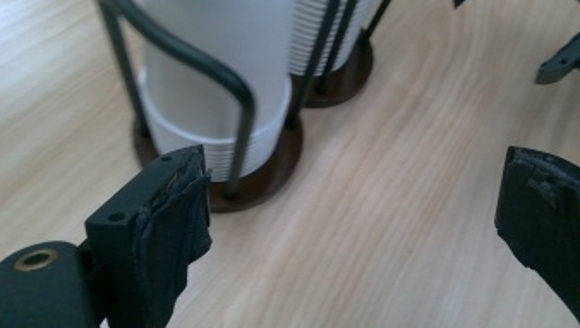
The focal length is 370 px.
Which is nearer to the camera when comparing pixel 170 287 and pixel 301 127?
pixel 170 287

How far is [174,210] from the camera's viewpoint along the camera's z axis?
81mm

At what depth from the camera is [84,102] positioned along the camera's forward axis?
0.247m

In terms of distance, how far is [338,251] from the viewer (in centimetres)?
23.2

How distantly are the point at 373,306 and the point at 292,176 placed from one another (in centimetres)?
9.5

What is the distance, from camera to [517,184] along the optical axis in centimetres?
8.8

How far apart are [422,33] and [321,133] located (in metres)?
0.155

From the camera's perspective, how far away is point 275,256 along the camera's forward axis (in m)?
0.224

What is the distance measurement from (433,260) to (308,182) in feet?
0.318

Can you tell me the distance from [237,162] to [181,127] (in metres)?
0.033

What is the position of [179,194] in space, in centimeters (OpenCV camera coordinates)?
(-2.4, 0.7, 8.3)

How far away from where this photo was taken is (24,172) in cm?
22.2

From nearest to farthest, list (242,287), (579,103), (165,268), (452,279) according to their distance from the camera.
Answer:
1. (165,268)
2. (242,287)
3. (452,279)
4. (579,103)

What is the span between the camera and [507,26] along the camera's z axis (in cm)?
36.2

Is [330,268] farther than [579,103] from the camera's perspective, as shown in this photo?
No

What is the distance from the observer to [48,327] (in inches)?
2.07

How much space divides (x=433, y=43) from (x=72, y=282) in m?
0.342

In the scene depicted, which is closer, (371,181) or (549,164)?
(549,164)

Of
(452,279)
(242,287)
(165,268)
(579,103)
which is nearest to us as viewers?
(165,268)

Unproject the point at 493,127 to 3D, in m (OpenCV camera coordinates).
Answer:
(0.170, -0.030, 0.299)

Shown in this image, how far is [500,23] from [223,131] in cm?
33.2

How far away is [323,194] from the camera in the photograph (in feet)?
0.809

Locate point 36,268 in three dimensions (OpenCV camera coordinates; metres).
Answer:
(-0.041, 0.017, 0.064)
